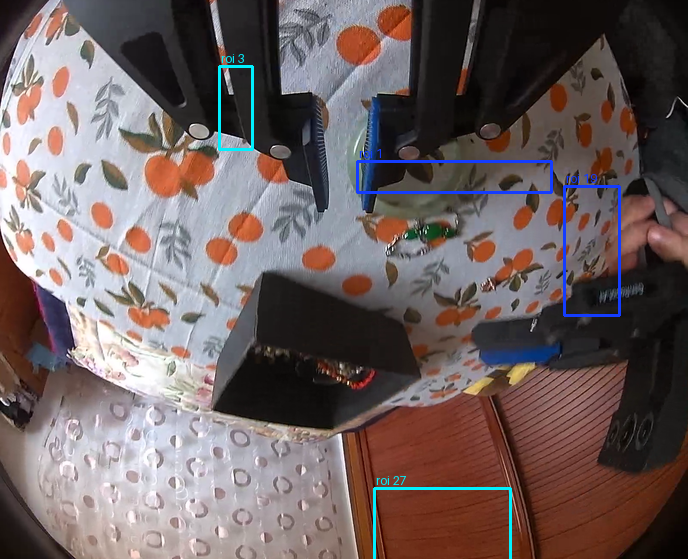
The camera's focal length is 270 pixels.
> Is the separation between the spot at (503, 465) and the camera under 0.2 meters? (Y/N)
N
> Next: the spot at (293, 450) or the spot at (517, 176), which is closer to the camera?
The nearer one is the spot at (517, 176).
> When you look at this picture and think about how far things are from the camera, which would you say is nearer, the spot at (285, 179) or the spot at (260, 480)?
The closer one is the spot at (285, 179).
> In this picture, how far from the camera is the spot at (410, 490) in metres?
About 0.784 meters.
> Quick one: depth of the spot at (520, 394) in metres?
It's 0.666 meters away.
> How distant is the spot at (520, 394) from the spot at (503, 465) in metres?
I get 0.250 meters.
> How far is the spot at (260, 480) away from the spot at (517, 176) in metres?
It's about 2.149 meters.
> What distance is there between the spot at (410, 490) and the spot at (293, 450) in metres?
1.271 meters or so.
